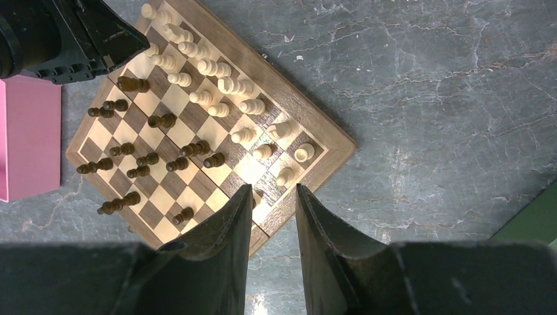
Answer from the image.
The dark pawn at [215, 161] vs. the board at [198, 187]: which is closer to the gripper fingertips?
The dark pawn.

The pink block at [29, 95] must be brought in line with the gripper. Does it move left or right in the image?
Right.

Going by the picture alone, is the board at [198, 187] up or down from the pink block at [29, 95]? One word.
Down.

